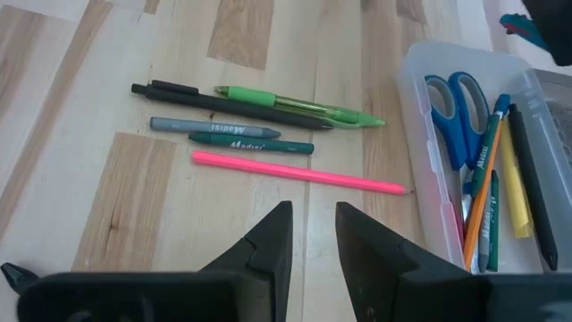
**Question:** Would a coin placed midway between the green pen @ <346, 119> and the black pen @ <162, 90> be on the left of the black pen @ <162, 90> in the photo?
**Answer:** No.

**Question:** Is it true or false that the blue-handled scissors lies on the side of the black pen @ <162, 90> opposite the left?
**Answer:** True.

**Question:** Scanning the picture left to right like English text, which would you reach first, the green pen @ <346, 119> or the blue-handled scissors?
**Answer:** The green pen.

